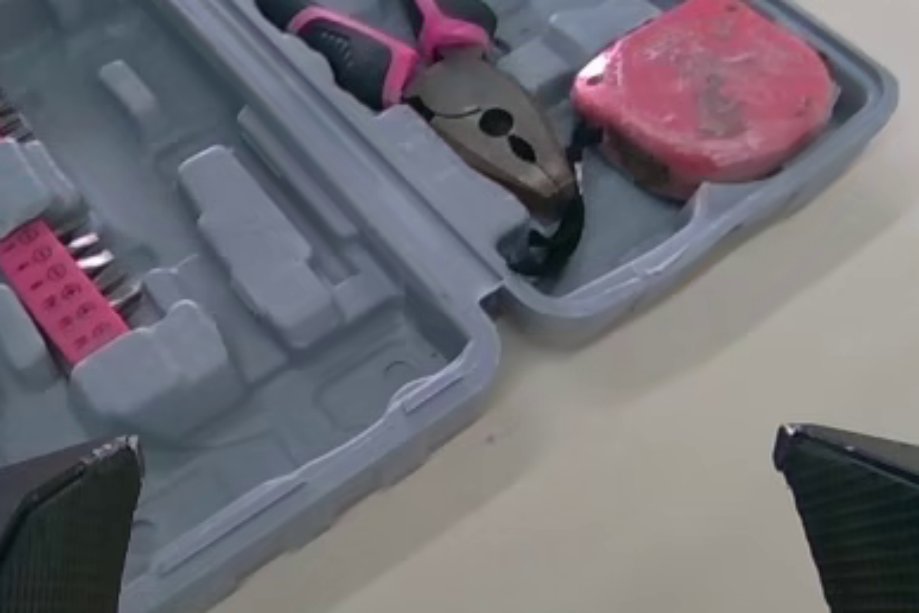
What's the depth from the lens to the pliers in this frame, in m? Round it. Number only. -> 0.25
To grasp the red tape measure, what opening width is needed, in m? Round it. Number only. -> 0.06
